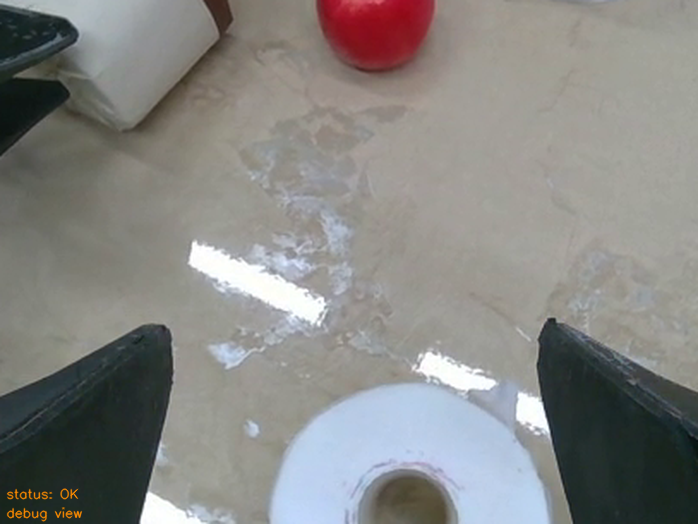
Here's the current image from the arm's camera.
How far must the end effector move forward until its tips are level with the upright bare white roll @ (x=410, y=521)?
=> 1.0 centimeters
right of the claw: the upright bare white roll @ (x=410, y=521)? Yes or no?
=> yes
